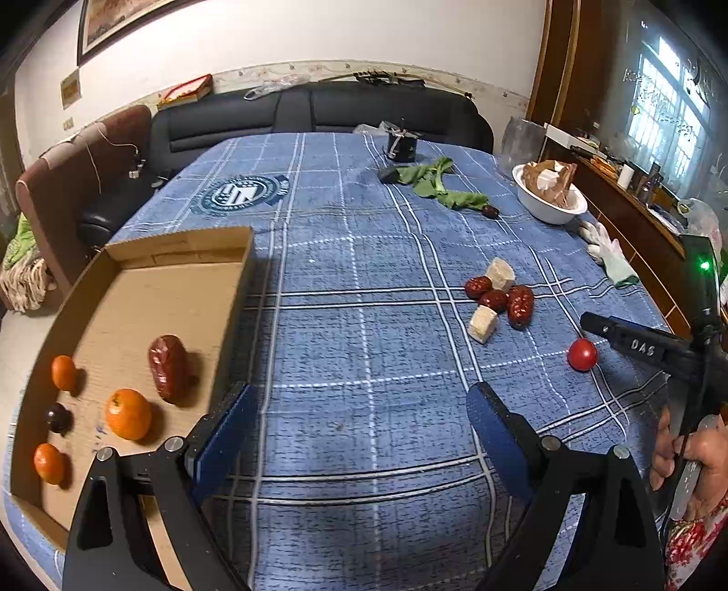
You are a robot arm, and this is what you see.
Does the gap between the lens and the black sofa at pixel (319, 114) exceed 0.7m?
yep
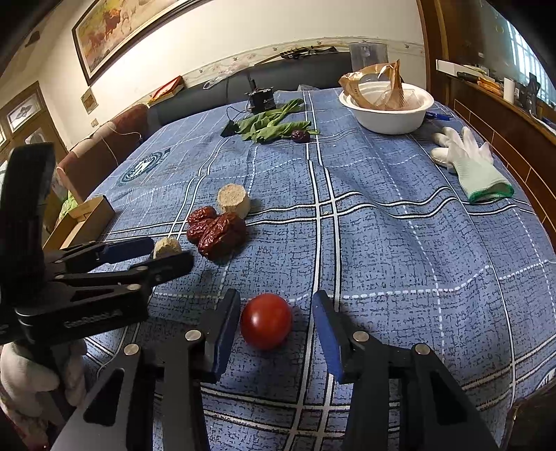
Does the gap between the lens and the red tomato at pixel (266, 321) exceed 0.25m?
nope
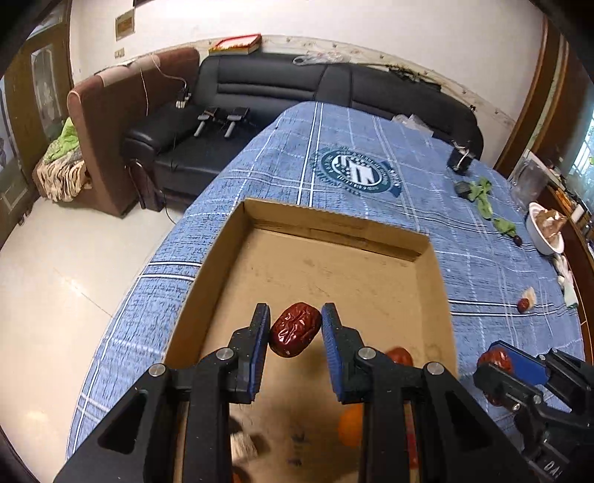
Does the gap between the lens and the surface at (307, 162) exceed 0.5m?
nope
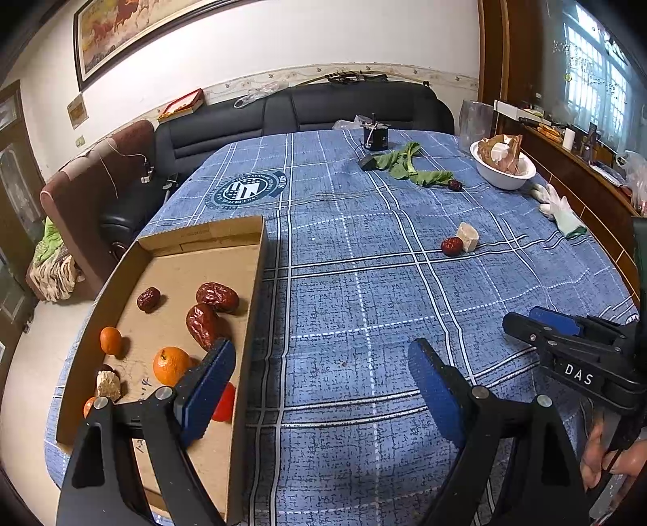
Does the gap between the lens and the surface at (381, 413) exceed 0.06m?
yep
